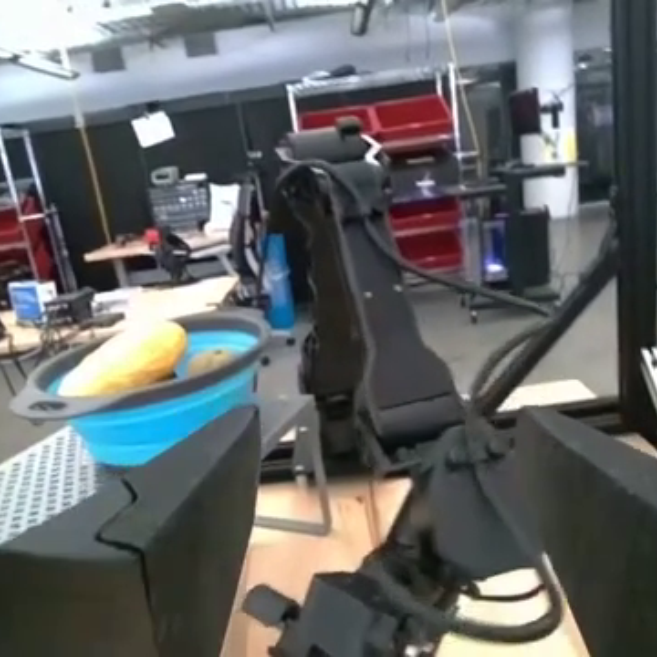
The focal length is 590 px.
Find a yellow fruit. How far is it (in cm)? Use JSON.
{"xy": [134, 362], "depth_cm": 46.7}
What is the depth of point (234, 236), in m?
3.588
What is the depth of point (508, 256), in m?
3.851
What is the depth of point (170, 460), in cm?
8.0
